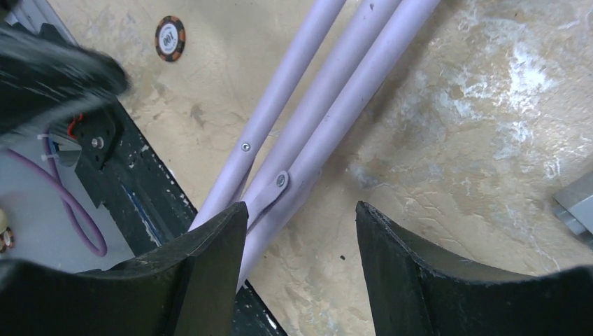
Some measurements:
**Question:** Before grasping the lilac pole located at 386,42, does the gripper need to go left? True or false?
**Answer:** false

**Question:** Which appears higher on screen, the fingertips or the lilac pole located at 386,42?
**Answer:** In the image, the lilac pole located at 386,42 appears higher than the fingertips.

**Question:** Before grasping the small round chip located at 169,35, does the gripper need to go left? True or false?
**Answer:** true

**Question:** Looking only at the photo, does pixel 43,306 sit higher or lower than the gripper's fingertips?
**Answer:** In the photo, pixel 43,306 appears lower than the gripper's fingertips.

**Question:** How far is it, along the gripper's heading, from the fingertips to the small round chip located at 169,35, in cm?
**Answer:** It's 19.6 centimeters.

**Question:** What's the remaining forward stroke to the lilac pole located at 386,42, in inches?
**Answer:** Approximately 1.8 inches.

